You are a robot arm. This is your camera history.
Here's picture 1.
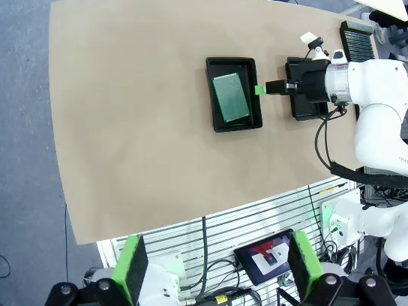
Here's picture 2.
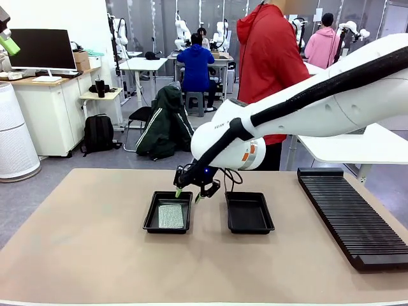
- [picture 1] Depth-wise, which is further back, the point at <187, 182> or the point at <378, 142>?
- The point at <187, 182>.
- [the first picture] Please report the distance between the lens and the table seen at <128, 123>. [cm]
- 60.4 cm.
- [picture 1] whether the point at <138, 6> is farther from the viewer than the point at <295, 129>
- No.
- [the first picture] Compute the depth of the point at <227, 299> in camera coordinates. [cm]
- 80.9 cm.
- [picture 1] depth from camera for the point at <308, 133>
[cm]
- 79.2 cm.
